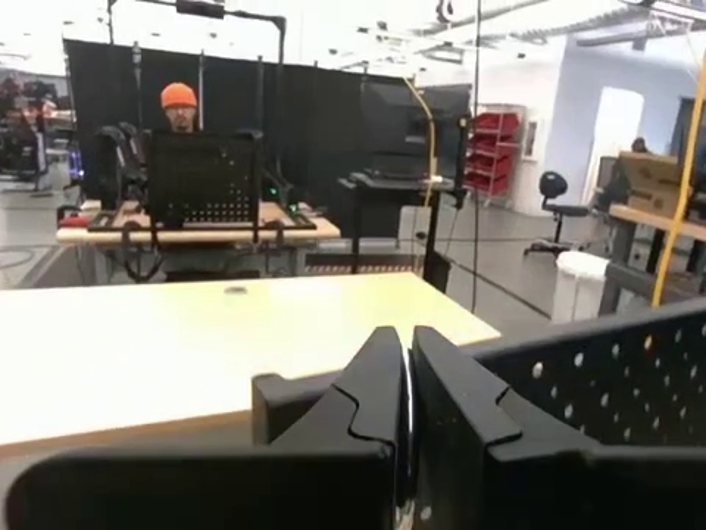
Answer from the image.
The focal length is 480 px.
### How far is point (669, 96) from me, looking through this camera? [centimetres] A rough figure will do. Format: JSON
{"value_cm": 483}

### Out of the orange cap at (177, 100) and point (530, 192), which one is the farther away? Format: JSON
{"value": "point (530, 192)"}

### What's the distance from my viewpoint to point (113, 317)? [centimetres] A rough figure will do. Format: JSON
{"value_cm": 123}

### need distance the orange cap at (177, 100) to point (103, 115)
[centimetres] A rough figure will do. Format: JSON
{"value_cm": 132}

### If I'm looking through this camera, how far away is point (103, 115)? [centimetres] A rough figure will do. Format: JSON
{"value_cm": 375}

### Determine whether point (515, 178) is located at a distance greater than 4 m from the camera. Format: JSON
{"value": true}

